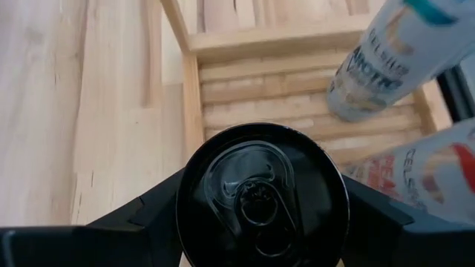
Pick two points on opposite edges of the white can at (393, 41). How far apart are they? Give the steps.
Actual size: about 5.5 cm
Edge pixels: (377, 15), (420, 84)
Apparent size = sqrt((420 - 377)^2 + (84 - 15)^2) = 81 px
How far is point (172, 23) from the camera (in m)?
0.214
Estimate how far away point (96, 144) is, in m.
0.254
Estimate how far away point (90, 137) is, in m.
0.256
